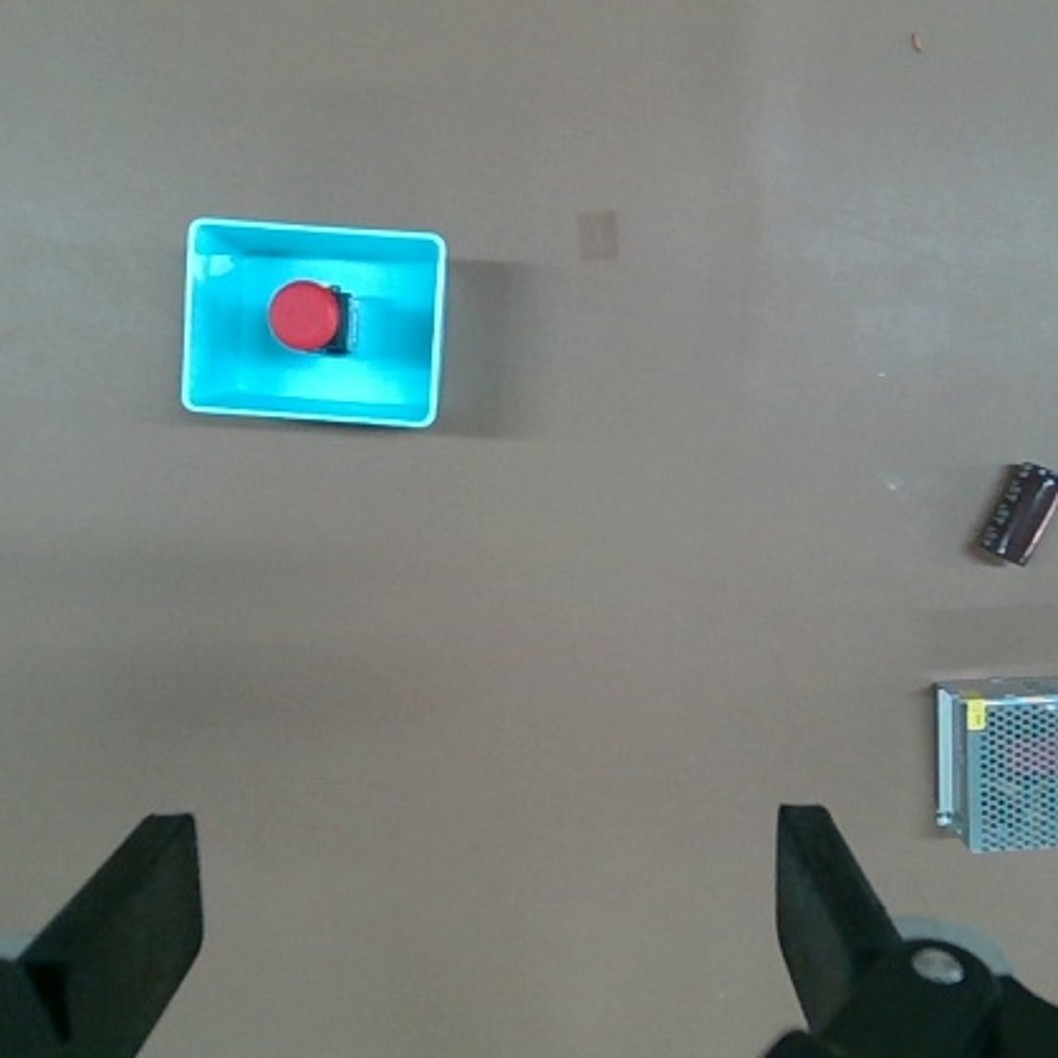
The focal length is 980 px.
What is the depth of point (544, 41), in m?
0.599
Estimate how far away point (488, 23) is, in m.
0.598
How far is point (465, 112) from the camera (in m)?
0.603
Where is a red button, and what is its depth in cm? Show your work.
Pixel: (304, 314)
Endpoints: (268, 315), (339, 315)
Span in the image = 339 − 268 = 71 px
Real span ≈ 3.9 cm
Distance from the camera = focal length × real span ÷ span in the image = 980 × 3.9 ÷ 71 = 53.8 cm
